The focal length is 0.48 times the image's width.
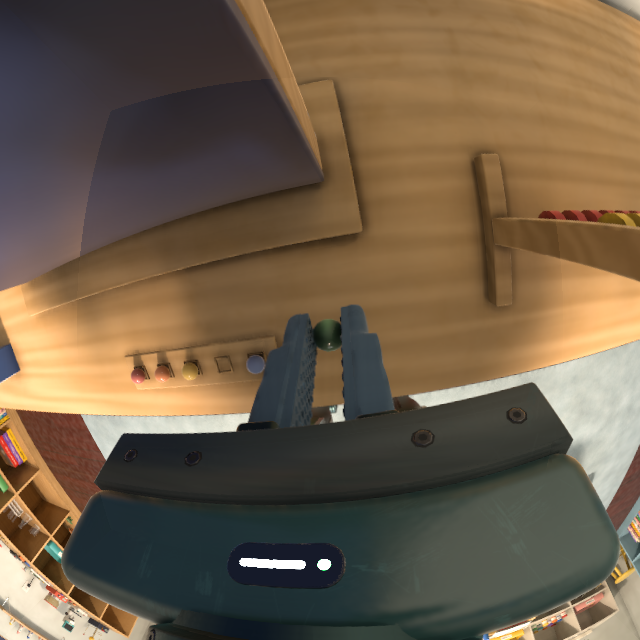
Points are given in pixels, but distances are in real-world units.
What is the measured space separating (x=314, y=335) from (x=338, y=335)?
0.011 m

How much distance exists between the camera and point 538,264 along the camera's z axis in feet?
0.719

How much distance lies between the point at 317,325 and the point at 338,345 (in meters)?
0.013

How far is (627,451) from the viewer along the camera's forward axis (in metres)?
1.154

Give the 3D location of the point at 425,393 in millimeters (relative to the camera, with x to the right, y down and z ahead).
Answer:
(399, 278, 1104)

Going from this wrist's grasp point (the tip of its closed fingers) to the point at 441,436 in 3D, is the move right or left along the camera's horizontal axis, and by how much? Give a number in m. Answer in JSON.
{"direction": "right", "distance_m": 0.020}

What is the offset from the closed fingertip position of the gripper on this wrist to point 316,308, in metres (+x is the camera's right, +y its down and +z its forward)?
(-0.007, -0.013, 0.095)

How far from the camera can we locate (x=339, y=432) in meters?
0.062

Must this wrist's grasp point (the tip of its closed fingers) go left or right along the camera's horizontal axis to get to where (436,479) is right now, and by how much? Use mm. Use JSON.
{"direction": "right", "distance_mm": 16}

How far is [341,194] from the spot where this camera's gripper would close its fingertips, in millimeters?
105

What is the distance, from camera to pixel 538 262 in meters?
0.219

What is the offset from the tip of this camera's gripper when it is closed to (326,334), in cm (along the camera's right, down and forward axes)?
(-0.1, 0.3, -1.3)

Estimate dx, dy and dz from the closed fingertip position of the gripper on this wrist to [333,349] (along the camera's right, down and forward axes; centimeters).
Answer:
(0.2, 1.0, -0.9)

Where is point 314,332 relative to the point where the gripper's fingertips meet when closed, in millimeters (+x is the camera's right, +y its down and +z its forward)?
(-7, 2, -9)

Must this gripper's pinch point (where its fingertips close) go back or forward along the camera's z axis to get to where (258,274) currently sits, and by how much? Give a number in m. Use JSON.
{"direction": "forward", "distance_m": 0.091}

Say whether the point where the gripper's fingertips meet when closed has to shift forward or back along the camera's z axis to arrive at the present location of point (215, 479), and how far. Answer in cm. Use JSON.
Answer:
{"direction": "back", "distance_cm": 9.7}

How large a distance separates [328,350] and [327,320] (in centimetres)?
1.4

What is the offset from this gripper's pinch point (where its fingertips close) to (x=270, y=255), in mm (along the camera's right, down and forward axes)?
(-43, -54, 85)

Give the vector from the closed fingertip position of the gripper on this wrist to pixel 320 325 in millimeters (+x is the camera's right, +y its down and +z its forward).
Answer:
(-4, -1, -10)

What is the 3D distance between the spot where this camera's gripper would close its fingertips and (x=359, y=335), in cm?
3.6
